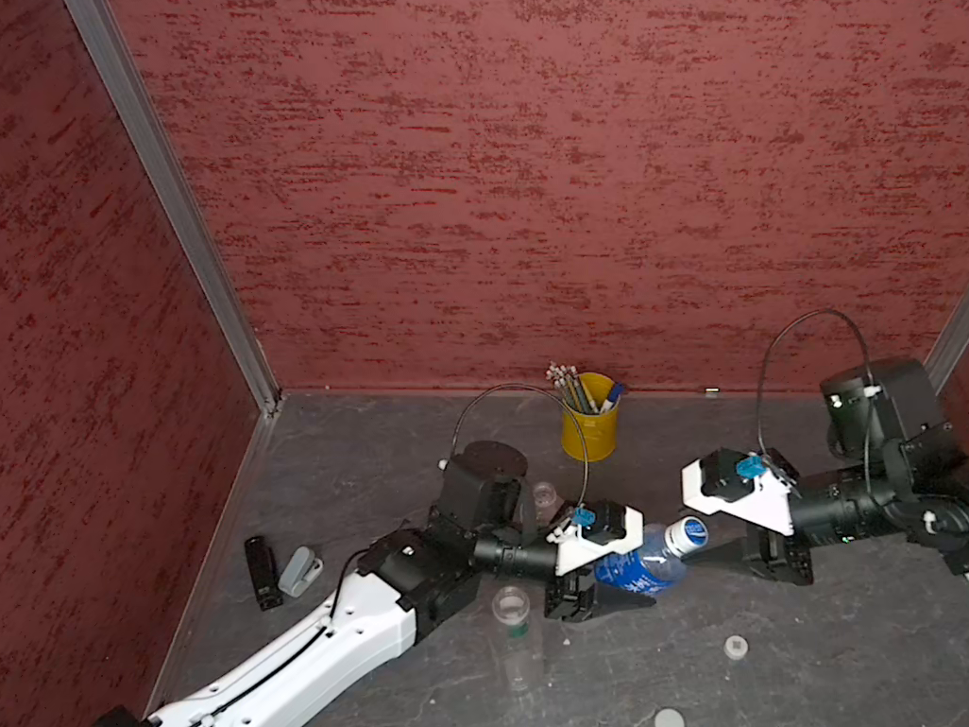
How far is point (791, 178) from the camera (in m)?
0.946
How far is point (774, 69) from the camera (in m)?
0.840
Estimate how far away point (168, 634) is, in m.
0.984
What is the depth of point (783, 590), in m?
0.995
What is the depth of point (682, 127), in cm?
89.3
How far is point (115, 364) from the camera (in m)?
0.857
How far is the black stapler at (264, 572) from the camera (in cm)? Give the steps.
Edges: (255, 535), (274, 610)
Actual size: about 11.2 cm
Size in pixels = sqrt((274 - 255)^2 + (610 - 535)^2) = 77 px
Focal length: about 680 px
Distance = focal length * actual size / size in pixels = 680 * 11.2 / 77 = 98.9 cm
